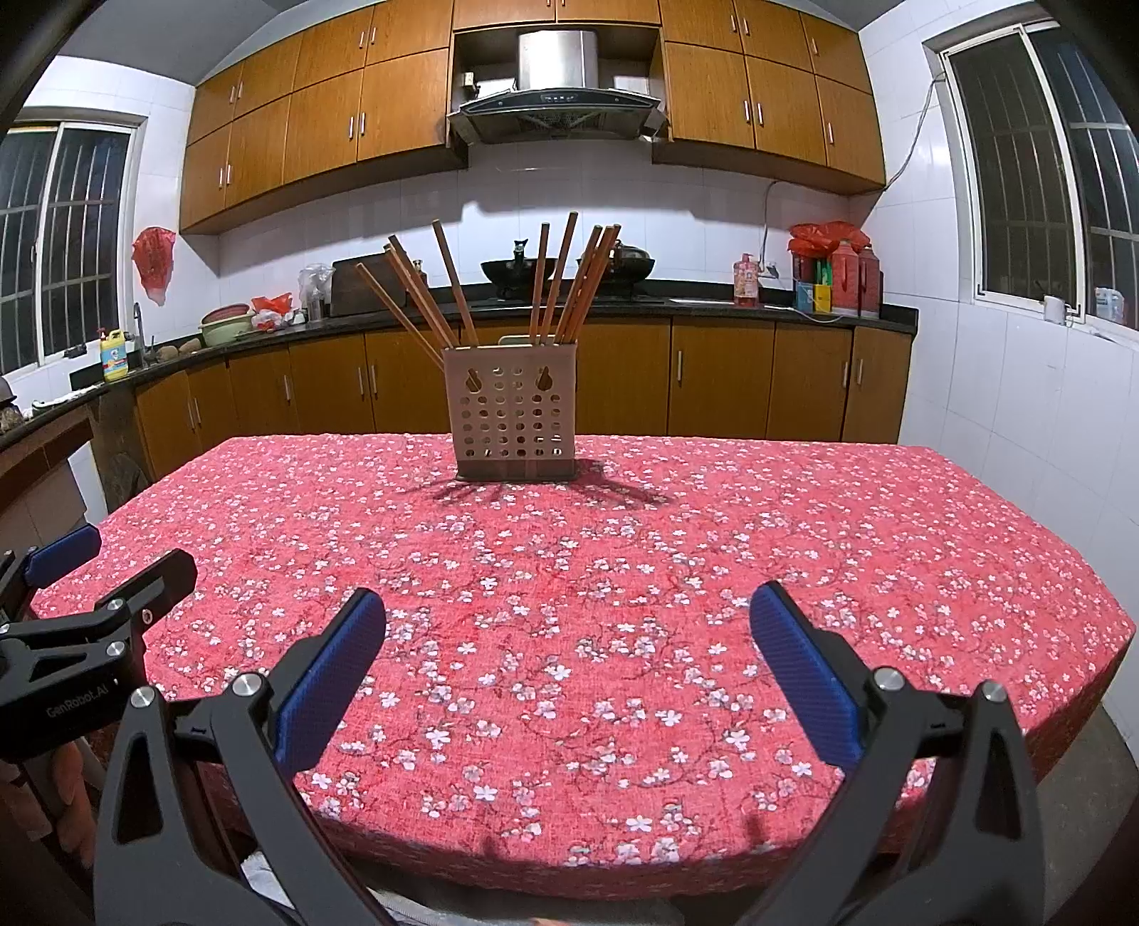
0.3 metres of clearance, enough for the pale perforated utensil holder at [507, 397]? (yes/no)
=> Yes.
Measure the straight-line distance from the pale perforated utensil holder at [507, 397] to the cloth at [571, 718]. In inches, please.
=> Around 12.6 inches, point to point.
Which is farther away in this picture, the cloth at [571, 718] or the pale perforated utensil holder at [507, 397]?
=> That would be the pale perforated utensil holder.
